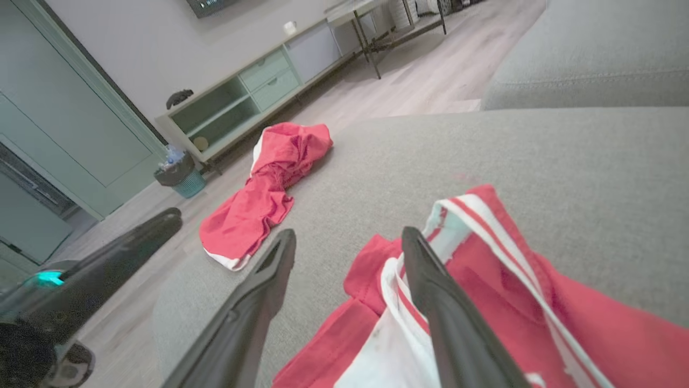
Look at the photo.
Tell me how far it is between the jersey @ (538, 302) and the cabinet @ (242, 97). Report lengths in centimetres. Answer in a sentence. Taking depth into account, the jersey @ (538, 302) and the cabinet @ (242, 97) are 216.2 cm apart.
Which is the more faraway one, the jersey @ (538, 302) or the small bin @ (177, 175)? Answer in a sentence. Of the jersey @ (538, 302) and the small bin @ (177, 175), the more remote from the camera is the small bin.
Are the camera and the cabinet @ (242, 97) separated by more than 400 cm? no
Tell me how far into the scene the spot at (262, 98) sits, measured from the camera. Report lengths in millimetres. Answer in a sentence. The range from the camera to the spot at (262, 98) is 1995 mm.
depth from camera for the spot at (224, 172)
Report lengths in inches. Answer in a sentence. In camera coordinates, the spot at (224, 172) has a depth of 74.8 in.
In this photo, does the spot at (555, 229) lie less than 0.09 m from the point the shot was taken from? no
